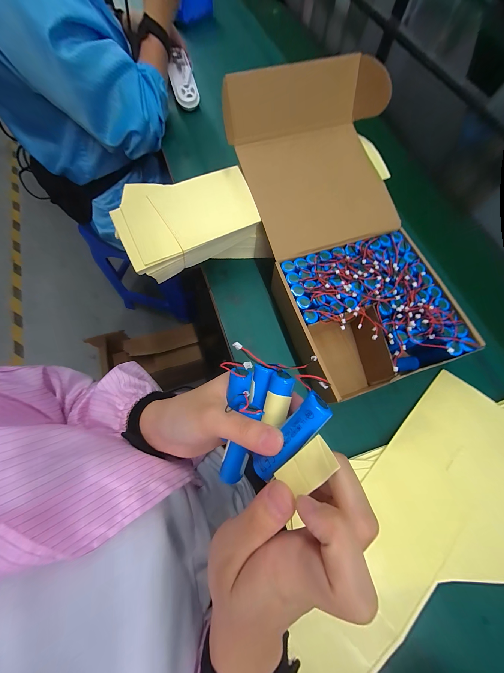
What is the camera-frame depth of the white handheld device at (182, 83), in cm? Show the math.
Edges: (173, 47), (191, 112)
True size across the view: about 15.1 cm
Size in the image = sqrt((191 - 173)^2 + (112 - 47)^2) = 67 px
Focal length: about 220 px
Depth = focal length * true size / size in the image = 220 * 15.1 / 67 = 49.6 cm
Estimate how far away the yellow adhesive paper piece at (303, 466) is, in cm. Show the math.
Edges: (276, 479), (322, 437)
True size across the view: about 3.6 cm
Size in the image = sqrt((322 - 276)^2 + (479 - 437)^2) = 62 px
Depth = focal length * true size / size in the image = 220 * 3.6 / 62 = 12.8 cm
